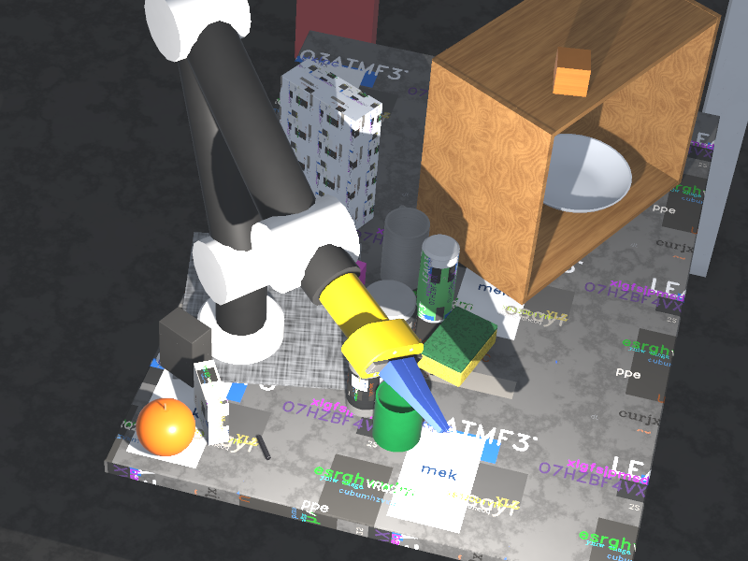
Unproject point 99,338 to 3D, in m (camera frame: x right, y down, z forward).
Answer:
(-0.556, 0.116, 3.676)

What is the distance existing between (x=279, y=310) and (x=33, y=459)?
3.492ft

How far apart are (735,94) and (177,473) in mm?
1635

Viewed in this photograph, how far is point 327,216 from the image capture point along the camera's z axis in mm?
2209

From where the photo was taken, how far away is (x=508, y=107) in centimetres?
245.5

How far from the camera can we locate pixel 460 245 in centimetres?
268.3

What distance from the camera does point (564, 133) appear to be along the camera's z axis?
2.918m

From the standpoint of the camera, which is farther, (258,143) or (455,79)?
(455,79)

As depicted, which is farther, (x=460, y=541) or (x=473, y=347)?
(x=473, y=347)

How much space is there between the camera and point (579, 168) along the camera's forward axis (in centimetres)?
285.3

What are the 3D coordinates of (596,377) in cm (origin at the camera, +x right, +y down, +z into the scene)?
(31.3, 13.6, 256.0)

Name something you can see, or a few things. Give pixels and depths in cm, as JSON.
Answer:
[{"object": "can", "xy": [437, 278], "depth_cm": 254.4}, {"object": "block", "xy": [571, 71], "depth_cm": 245.2}]

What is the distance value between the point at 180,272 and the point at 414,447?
1.468 meters

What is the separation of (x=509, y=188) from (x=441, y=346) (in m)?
0.240

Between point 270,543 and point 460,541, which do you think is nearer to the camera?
point 460,541

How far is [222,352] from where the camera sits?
2.516m

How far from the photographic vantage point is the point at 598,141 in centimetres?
285.8

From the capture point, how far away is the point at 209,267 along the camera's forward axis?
243.8 centimetres
